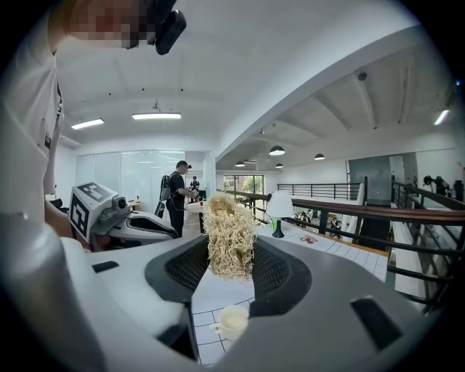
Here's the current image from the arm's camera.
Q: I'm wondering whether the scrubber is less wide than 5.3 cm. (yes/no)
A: yes
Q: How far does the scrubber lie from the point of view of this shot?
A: 8.9 cm
